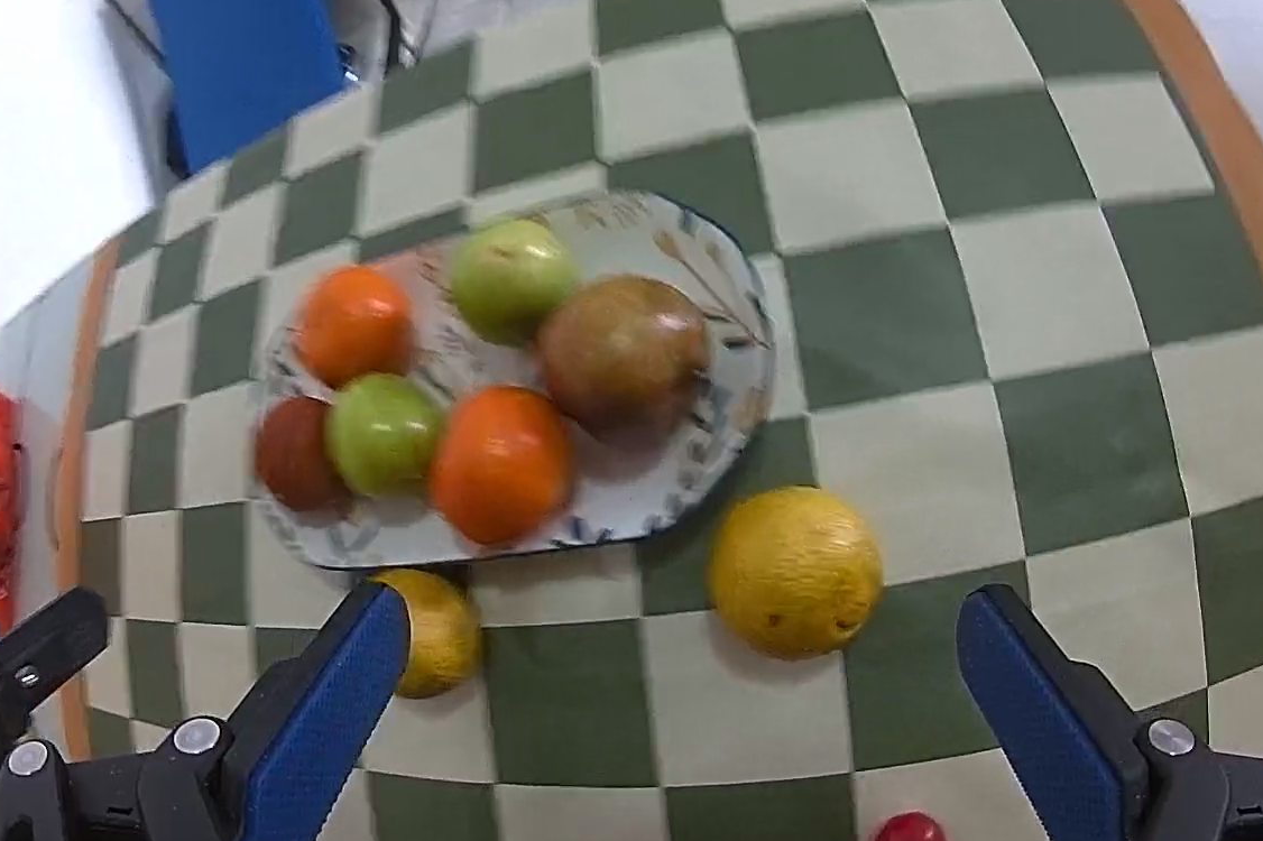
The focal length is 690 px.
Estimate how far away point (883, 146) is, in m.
0.307
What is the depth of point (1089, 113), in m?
0.284
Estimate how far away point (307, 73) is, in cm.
76.9
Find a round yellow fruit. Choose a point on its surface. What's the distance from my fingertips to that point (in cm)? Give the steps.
Where the fingertips would meet: at (685, 583), depth ≈ 12.9 cm
Round yellow fruit: at (794, 561), depth ≈ 21.3 cm
Forward = object depth - fingertip depth = 21.3 - 12.9 = 8.4 cm
Right of the fingertips ≈ 3.5 cm
Down from the fingertips ≈ 1.7 cm
Total distance = √(forward² + right² + down²) = √(8.4² + 3.5² + 1.7²) = 9.3 cm
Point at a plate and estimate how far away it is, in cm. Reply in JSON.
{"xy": [632, 495], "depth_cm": 27.8}
